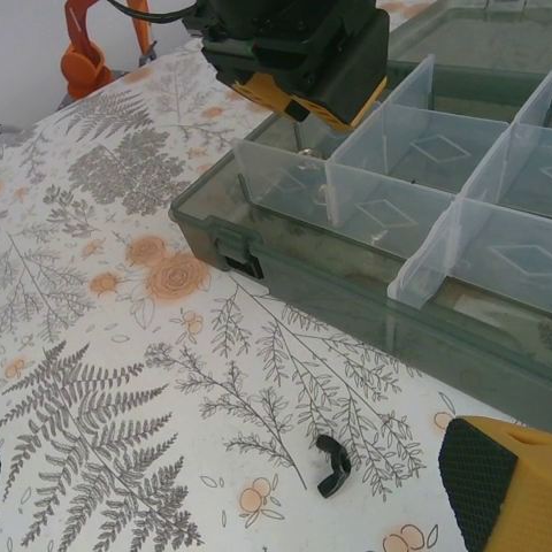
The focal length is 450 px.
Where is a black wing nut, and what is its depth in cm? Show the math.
Pixel: (337, 465)
Opposite edges: (332, 438), (335, 493)
Span in the image = √((335 - 332)² + (493 - 438)²) = 55 px
Real span ≈ 2.3 cm
Distance = focal length × real span / span in the image = 450 × 2.3 / 55 = 18.8 cm
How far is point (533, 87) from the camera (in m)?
0.270
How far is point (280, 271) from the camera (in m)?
0.243
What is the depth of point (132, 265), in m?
0.332
